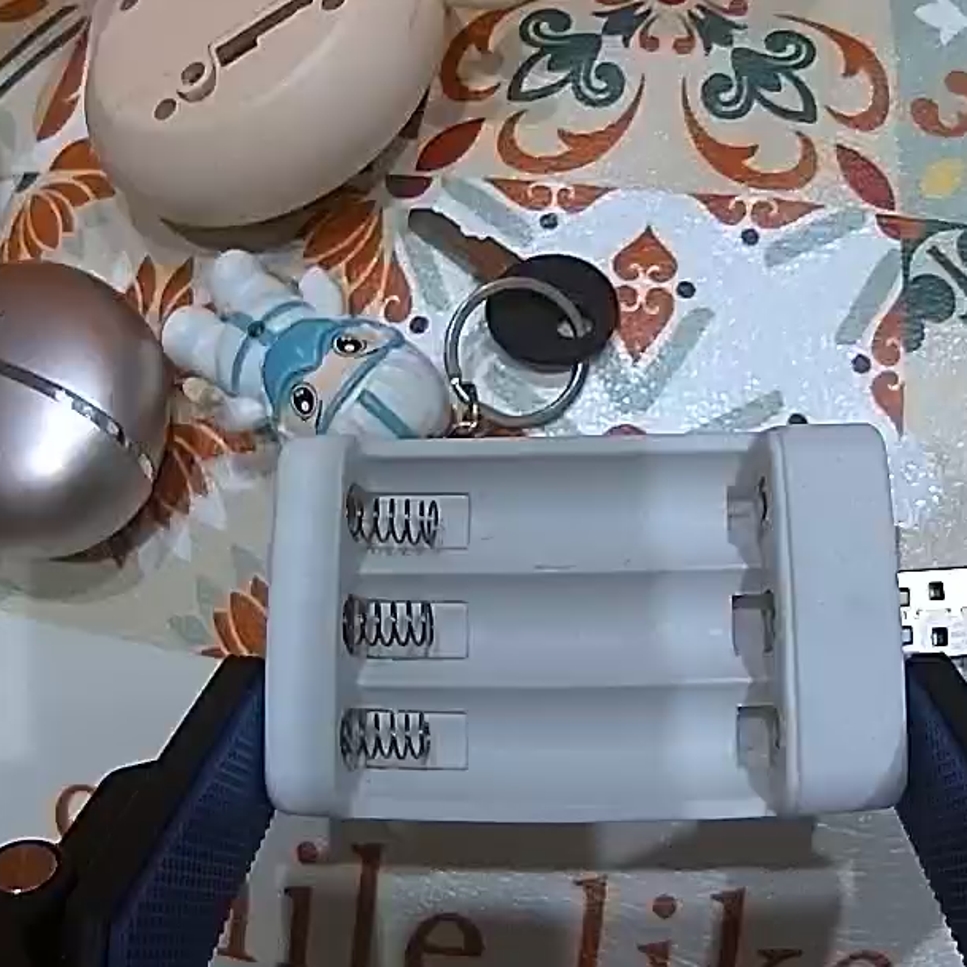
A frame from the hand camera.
Using top-left origin pixel coordinates, which of the small figurine keychain @ 292,359 or the white battery charger @ 566,624 has the maximum vertical coordinate? the white battery charger
A person faces the camera. To push the small figurine keychain @ 292,359 toward the white battery charger @ 566,624, which way should they slide it, their left or right? left
Suppose the white battery charger @ 566,624 stays put and the small figurine keychain @ 292,359 is blown away from it. Would the small figurine keychain @ 292,359 drift to the right in the photo? no
If the photo were a map with north at the top, would the white battery charger @ 566,624 be south of the small figurine keychain @ 292,359? yes
